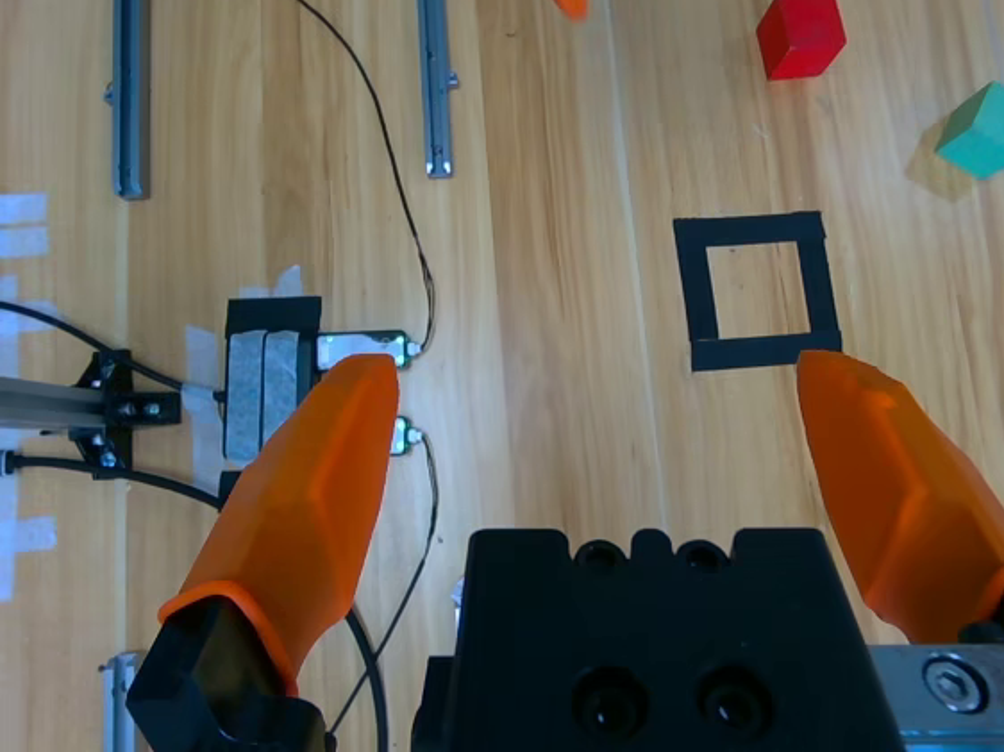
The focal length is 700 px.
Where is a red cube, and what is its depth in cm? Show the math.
Pixel: (797, 36)
Edge pixels: (758, 41), (844, 28)
Size in the image = sqrt((844 - 758)^2 + (41 - 28)^2) = 87 px
True size ≈ 5.7 cm
Distance = focal length * true size / size in the image = 700 * 5.7 / 87 = 45.9 cm
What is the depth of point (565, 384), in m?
0.440
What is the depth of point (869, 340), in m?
0.463
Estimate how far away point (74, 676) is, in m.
0.387
